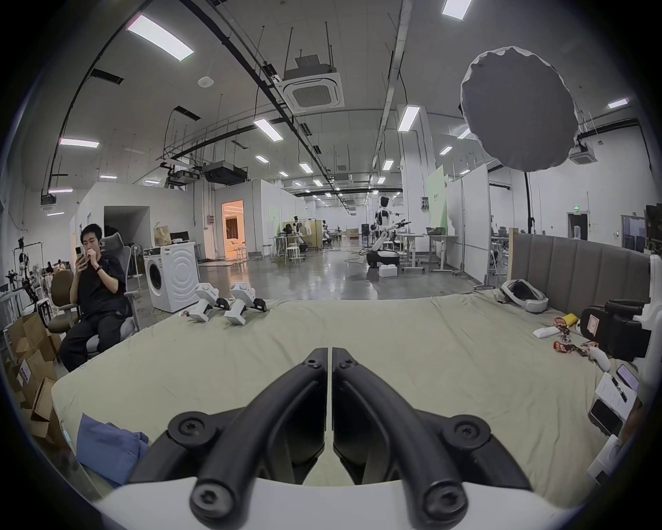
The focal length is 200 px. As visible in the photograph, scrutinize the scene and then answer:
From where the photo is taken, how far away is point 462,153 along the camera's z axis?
5.470 m

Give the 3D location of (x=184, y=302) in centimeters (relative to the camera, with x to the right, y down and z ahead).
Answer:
(-190.6, 48.0, 206.7)

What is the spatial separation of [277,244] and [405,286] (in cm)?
545.6

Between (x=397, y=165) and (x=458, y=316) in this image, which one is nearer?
(x=458, y=316)

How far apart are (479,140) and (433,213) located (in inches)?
134.19

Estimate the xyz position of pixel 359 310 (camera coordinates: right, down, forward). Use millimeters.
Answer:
(132, 206, 895)

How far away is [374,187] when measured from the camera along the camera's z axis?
7.249m

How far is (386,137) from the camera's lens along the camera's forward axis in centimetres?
593.0

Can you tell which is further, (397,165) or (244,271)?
(397,165)

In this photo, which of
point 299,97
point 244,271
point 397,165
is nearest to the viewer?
point 299,97

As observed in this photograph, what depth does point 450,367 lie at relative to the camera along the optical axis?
1.398ft

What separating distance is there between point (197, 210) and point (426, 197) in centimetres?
819.2

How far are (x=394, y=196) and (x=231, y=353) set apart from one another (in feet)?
24.950

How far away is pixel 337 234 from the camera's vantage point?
23.450 ft

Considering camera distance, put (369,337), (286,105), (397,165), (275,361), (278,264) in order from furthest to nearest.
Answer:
(397,165) > (278,264) > (286,105) > (369,337) > (275,361)

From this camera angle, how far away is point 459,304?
2.709 ft

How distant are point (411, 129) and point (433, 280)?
539.6 centimetres

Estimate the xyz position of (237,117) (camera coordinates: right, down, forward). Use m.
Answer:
(-2.562, -4.094, 3.968)

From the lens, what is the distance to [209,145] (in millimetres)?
5427

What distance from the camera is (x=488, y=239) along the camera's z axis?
7.109 feet

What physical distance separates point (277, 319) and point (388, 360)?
516 millimetres

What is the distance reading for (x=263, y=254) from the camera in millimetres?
6917
